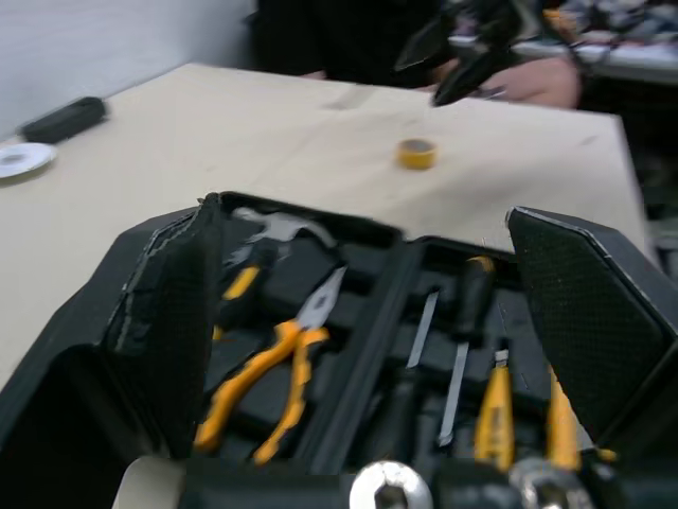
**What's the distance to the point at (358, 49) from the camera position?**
Around 0.843 metres.

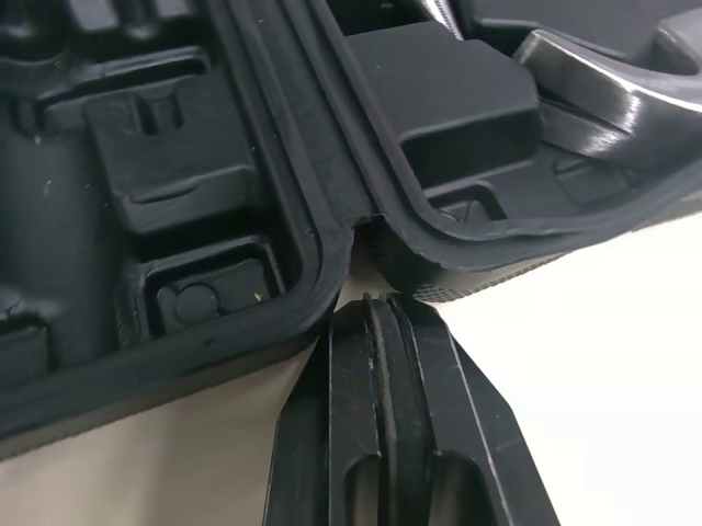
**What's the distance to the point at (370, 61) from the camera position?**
Around 0.099 metres.

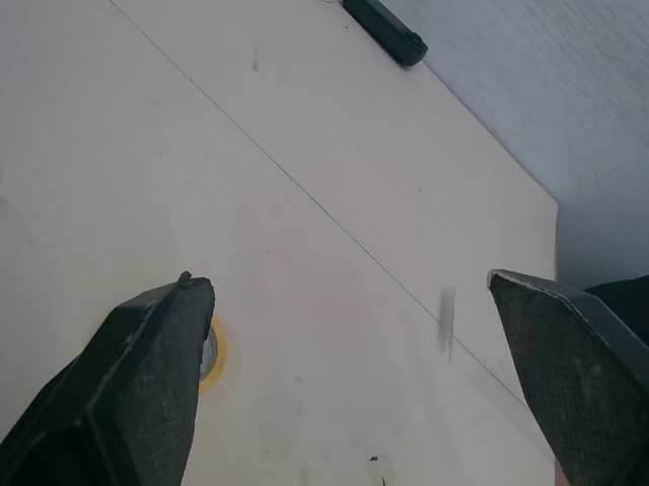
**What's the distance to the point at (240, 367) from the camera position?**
Around 0.182 metres.

